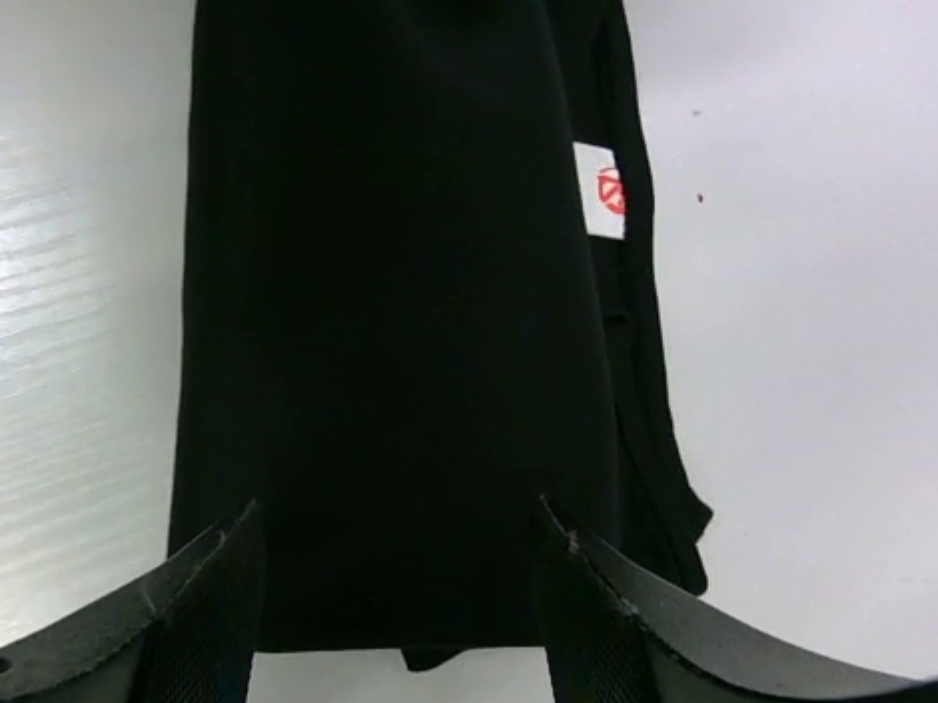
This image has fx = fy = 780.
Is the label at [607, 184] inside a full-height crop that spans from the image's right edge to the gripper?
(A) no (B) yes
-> B
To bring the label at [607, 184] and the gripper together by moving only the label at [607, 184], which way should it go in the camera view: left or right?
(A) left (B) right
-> A
